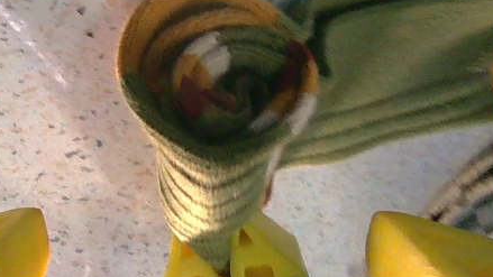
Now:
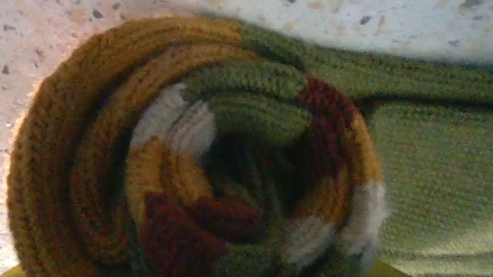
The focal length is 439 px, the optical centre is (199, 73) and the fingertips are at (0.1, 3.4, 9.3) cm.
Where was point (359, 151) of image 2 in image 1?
[306, 78]
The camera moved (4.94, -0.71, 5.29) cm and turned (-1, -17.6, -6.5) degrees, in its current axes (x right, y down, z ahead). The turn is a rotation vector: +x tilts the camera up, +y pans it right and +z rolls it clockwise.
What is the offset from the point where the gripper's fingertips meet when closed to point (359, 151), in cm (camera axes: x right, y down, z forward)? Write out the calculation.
Same point in image 1: (306, 78)
Lens distortion: small
With the camera's turn undone = (306, 78) rotated by (1, 17.6, 6.5) degrees = (464, 93)
Parallax in x = 464 - 359 = 105 px
Pixels from centre = 464 - 199 = 265 px
Depth = (focal length × move right - pixels from centre × move ahead) / parallax = (439 × 4.94 - 265 × 5.29) / 105 = (2168.66 - 1401.85) / 105 = 766.81 / 105 = 7.3 cm
Right of the camera = (x - centre x) × depth / focal length = (359 - 199) × 7.3 / 439 = 2.7 cm
Down from the camera = (y - centre y) × depth / focal length = (151 - 73) × 7.3 / 439 = 1.3 cm
From the fingertips = (right, down, depth) - fingertips = (2.7, 1.3, 7.3) - (0.1, 3.4, 9.3) = (2.6, -2.1, -2.0) cm
If I closed now, would that point be between the fingertips? no
